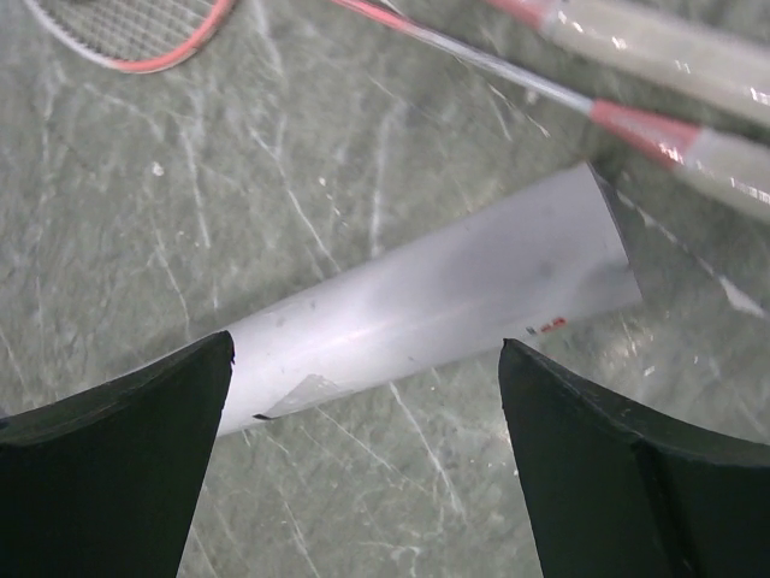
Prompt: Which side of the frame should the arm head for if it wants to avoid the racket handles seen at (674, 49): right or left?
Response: left

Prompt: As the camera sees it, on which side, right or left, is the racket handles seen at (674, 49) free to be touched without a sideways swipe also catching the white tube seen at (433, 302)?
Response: right

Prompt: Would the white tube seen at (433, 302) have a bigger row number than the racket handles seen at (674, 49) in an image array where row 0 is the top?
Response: yes

